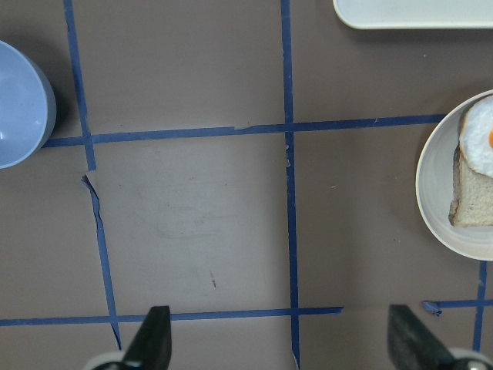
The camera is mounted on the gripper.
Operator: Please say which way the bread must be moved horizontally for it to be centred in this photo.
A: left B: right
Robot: A
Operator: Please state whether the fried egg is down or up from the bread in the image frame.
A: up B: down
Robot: A
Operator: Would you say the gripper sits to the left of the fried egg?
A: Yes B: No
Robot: A
